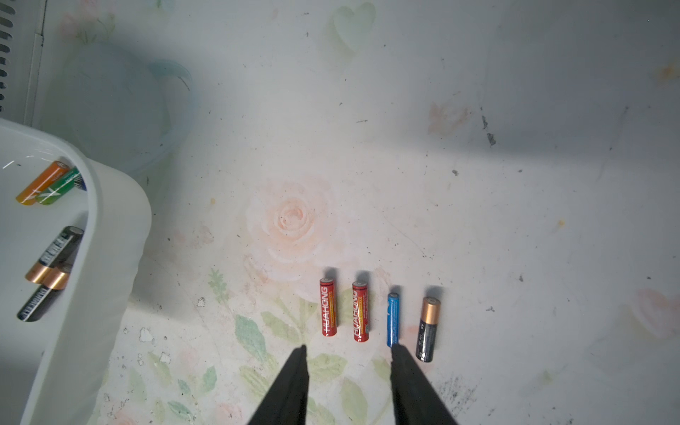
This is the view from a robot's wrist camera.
[request] what depth is the copper-topped battery at (430,303) at
[reply] Around 194 millimetres.
[request] how should u move the fingers to reach the green battery at (64,183) (side, height, depth)
[reply] 256 millimetres to the left, 16 millimetres up, 145 millimetres forward.
[request] Checking alignment with the copper-topped battery at (430,303): does the arm go left or right?
[reply] Right.
[request] Left/right offset of the blue battery at (393,298) with respect to the end effector?
[reply] 44 millimetres to the right.
[request] How far forward must the end effector still travel before its fingertips draw level with the blue battery at (393,298)?
[reply] Around 91 millimetres.
